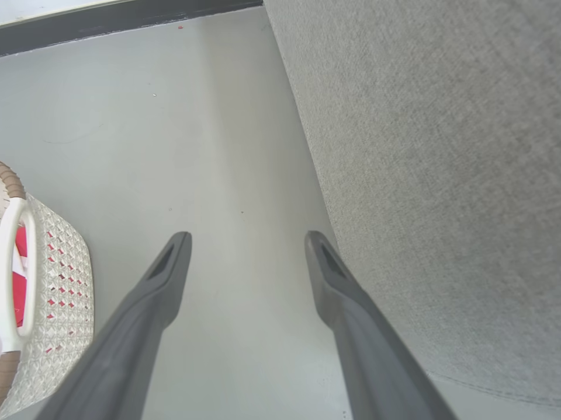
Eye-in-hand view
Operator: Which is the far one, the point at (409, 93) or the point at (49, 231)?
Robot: The point at (49, 231)
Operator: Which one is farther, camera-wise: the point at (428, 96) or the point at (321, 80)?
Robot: The point at (321, 80)
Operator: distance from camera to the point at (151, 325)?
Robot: 6.7 cm
